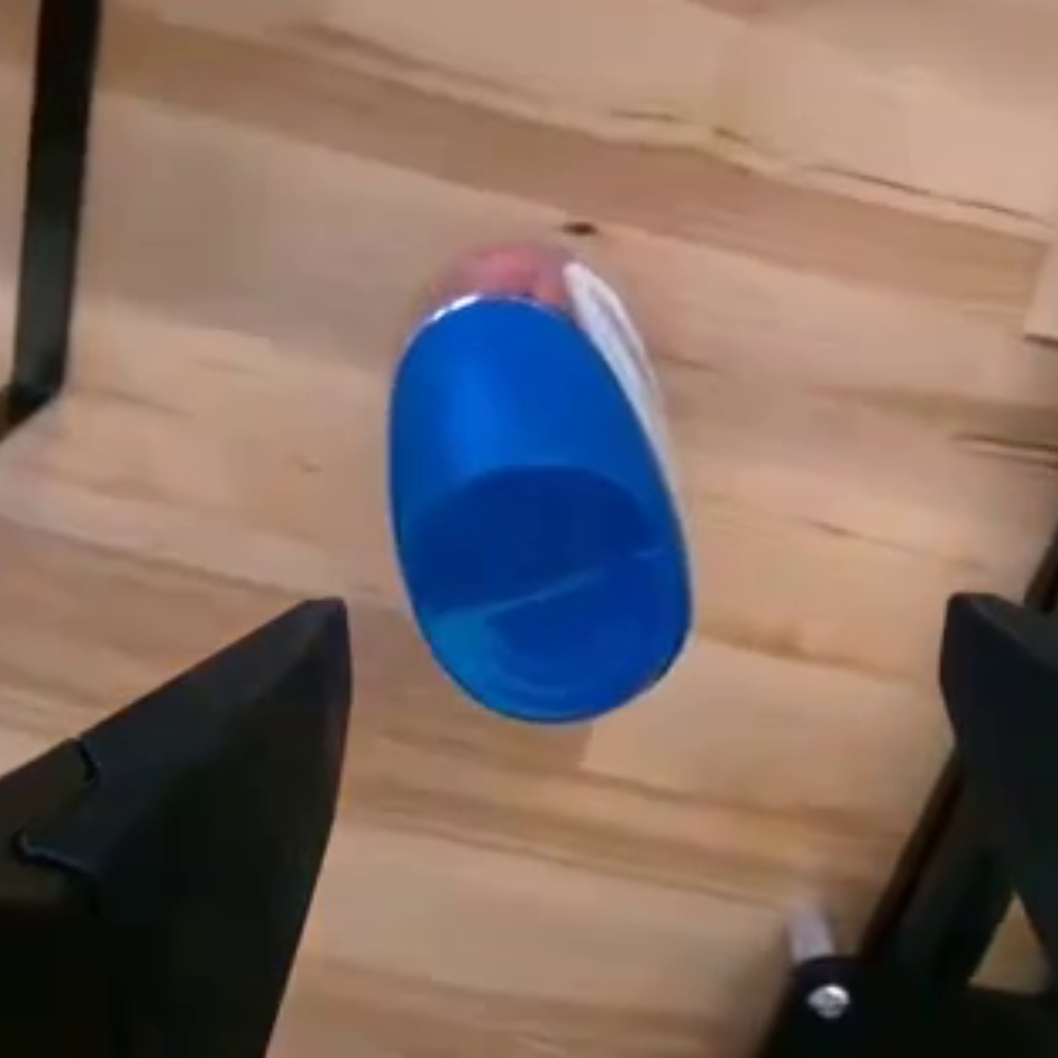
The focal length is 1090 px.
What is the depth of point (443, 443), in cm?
15.6
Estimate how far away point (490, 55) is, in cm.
22.1
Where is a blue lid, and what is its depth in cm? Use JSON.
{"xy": [544, 554], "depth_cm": 15.2}
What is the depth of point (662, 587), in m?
0.155
